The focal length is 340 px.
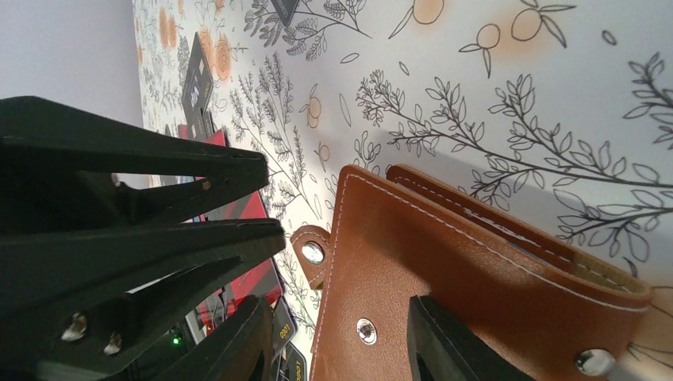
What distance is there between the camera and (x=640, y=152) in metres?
0.063

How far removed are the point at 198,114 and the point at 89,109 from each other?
1.282 feet

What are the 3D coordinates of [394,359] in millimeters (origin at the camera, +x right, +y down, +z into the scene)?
(18, 52, 106)

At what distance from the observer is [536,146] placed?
0.256 feet

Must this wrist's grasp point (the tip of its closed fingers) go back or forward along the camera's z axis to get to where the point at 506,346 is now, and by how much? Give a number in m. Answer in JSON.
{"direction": "back", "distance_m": 0.019}

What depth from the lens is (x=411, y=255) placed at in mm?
95

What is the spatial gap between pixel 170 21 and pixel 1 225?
12.13 inches

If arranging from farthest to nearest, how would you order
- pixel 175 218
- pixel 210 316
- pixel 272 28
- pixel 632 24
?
pixel 210 316
pixel 272 28
pixel 175 218
pixel 632 24

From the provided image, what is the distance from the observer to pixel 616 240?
6.8 centimetres

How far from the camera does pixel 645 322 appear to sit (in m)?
0.066

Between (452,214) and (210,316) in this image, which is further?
(210,316)

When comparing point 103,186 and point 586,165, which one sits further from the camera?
point 103,186

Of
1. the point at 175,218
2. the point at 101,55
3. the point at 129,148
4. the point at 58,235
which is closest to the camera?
the point at 58,235

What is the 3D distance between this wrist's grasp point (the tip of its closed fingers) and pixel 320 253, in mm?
36

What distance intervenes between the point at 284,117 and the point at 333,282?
0.089m

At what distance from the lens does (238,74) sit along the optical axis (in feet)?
0.699

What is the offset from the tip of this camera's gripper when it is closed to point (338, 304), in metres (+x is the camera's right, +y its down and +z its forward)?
(-0.002, 0.006, 0.029)

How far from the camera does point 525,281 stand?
0.233ft

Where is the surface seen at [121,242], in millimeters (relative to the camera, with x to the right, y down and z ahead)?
(-56, 13, 88)

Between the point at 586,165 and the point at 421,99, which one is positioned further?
the point at 421,99

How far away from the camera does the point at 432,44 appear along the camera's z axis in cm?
9.6

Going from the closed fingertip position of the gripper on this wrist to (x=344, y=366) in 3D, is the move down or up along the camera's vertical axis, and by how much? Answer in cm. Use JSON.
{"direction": "down", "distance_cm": 3.1}

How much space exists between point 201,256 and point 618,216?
10.2 centimetres

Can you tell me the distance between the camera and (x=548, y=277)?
6.8cm

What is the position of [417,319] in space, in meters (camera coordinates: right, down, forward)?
(0.020, 0.031, 0.085)

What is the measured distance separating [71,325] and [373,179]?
0.318 ft
